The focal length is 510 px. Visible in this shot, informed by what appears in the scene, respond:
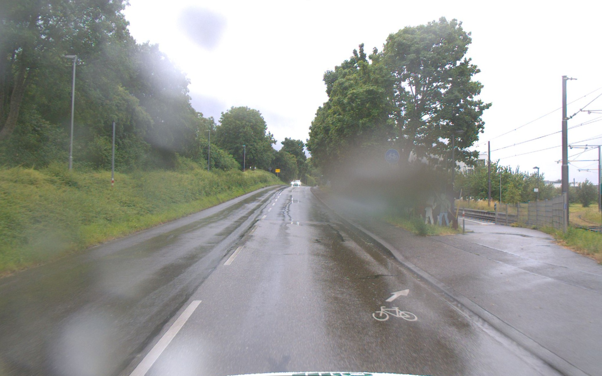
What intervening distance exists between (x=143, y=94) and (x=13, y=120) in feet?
68.7

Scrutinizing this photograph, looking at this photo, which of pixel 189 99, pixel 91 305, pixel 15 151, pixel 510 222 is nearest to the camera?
pixel 91 305

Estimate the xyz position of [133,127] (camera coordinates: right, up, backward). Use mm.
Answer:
(-12815, 4106, -37596)

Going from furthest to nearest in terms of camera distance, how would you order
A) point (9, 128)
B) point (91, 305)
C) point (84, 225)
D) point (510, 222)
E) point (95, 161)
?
point (95, 161) > point (510, 222) > point (9, 128) > point (84, 225) > point (91, 305)

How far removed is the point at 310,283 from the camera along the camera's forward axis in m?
8.12

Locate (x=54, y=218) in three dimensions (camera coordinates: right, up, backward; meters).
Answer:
(-6.18, -0.80, -12.45)

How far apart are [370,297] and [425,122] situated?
19.6m

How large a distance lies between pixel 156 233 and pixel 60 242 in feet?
14.4

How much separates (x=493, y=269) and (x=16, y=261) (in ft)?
27.9

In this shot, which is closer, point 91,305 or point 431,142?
point 91,305

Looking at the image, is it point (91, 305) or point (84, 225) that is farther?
point (84, 225)

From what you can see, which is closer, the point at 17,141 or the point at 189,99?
the point at 17,141

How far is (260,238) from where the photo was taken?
14457 mm

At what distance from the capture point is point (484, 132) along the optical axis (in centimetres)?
2657

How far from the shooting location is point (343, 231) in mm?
17538

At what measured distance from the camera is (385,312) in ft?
20.5

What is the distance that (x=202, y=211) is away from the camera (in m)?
26.1

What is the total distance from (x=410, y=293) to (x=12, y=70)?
26.2 meters

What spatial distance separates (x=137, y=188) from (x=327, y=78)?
2659 centimetres

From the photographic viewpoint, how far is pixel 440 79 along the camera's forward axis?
78.2 ft

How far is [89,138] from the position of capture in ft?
115

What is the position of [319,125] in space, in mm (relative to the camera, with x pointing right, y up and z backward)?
(1539, 6295, -55875)

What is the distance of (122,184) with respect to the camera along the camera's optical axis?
22.0 meters
